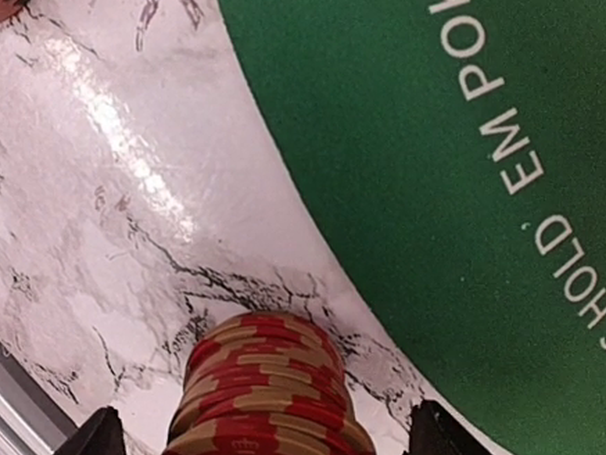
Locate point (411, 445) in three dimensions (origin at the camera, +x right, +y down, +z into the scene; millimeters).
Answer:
(25, 49, 99)

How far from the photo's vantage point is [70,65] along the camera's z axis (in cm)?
10.1

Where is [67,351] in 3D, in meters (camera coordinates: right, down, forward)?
(-0.068, 0.038, 0.126)

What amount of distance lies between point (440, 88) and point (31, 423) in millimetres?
164

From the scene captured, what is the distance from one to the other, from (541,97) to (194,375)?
0.10 metres

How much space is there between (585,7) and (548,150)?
37 millimetres

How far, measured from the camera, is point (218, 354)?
0.10 m

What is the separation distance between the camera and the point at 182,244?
11.4 cm

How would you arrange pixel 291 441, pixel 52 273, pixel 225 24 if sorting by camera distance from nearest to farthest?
pixel 291 441 → pixel 225 24 → pixel 52 273

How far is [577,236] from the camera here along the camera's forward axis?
11.0 cm

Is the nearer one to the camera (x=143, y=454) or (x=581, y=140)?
(x=581, y=140)

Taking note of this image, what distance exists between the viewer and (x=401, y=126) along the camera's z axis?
4.05 inches

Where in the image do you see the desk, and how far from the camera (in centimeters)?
(108, 182), 11.0 centimeters

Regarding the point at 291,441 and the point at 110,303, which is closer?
the point at 291,441

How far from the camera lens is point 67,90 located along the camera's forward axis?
0.10 metres

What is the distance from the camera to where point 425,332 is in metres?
0.12

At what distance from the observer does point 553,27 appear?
0.312 feet

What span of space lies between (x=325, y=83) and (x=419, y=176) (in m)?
0.03
